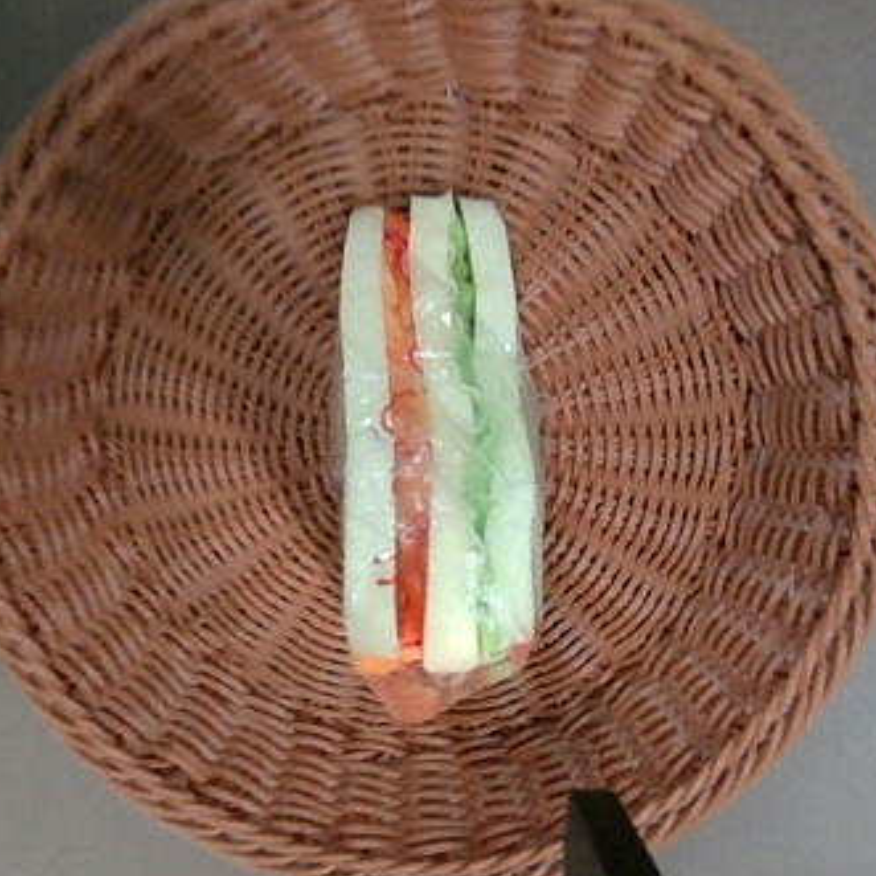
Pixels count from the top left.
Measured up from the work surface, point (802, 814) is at 0 millimeters.
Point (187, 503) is 16 millimeters above the work surface.
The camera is 355 millimeters above the work surface.
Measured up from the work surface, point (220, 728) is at 29 millimeters.
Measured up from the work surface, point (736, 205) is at 36 millimeters.
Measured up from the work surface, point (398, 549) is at 117 millimeters.
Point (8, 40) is 0 millimeters above the work surface.
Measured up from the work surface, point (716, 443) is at 16 millimeters.
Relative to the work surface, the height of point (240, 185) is 16 millimeters.
